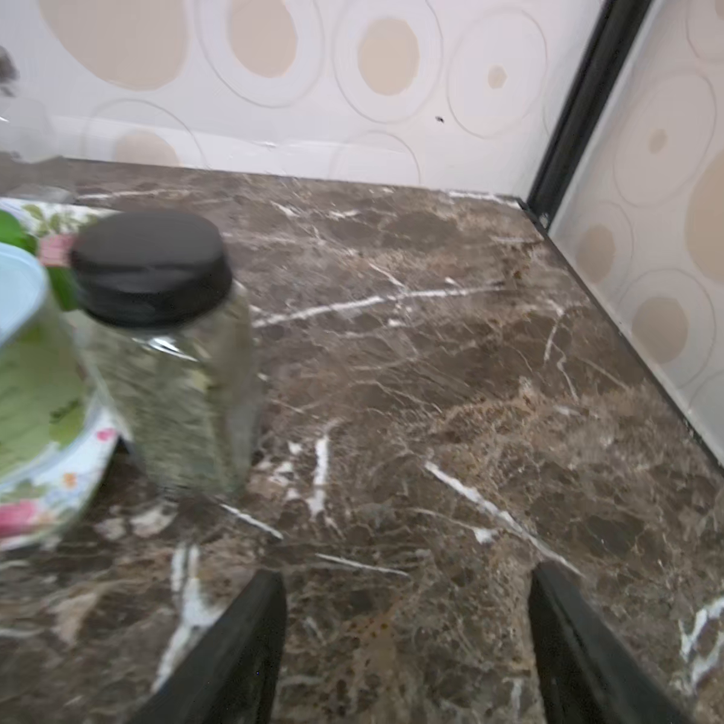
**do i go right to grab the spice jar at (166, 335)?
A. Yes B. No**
B

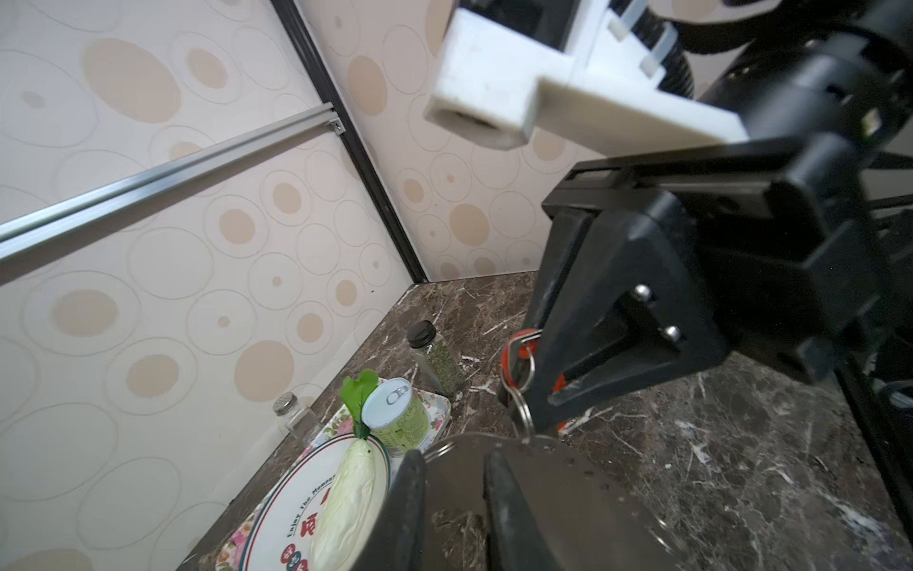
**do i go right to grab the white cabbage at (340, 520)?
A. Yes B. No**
B

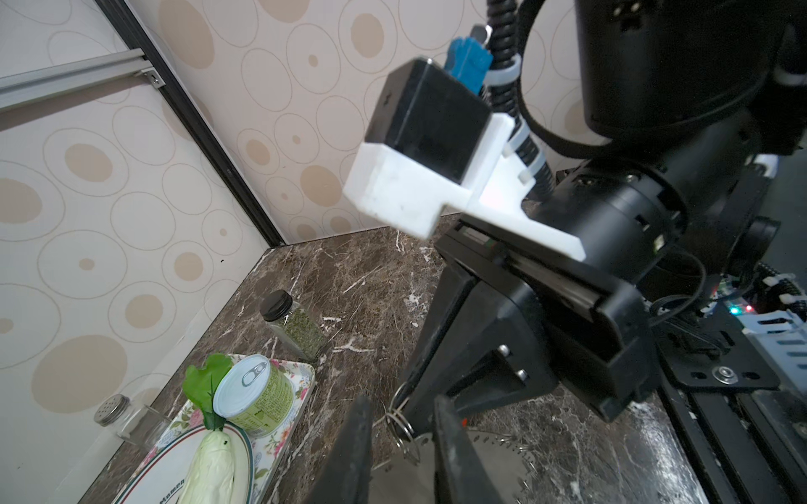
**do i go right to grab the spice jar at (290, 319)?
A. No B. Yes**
A

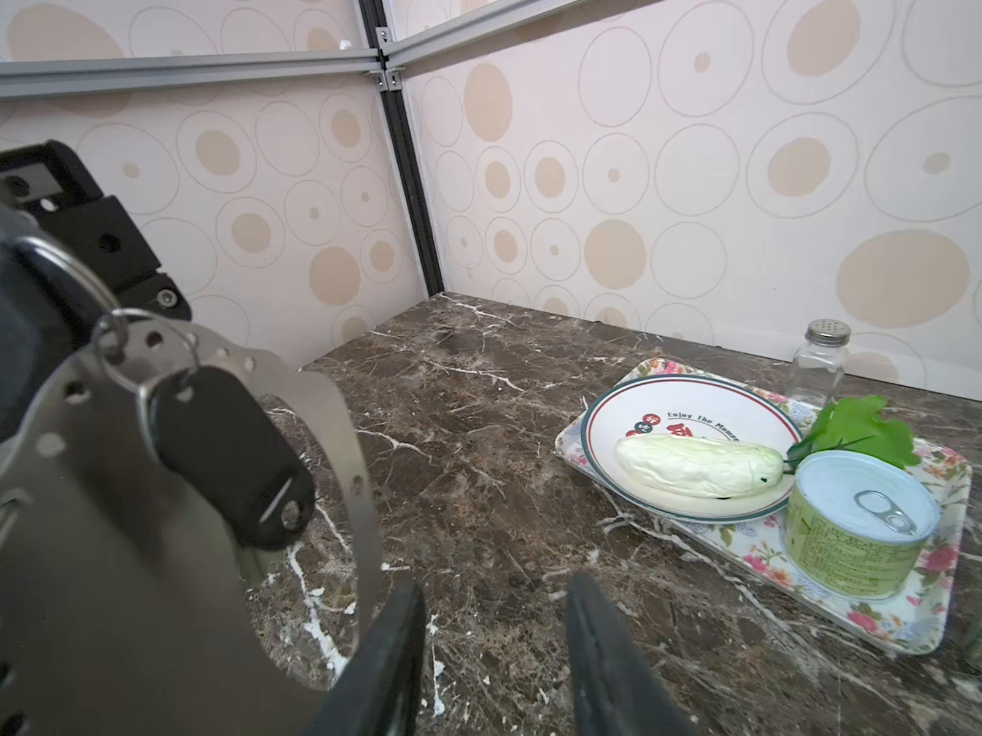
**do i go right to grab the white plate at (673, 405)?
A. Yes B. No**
A

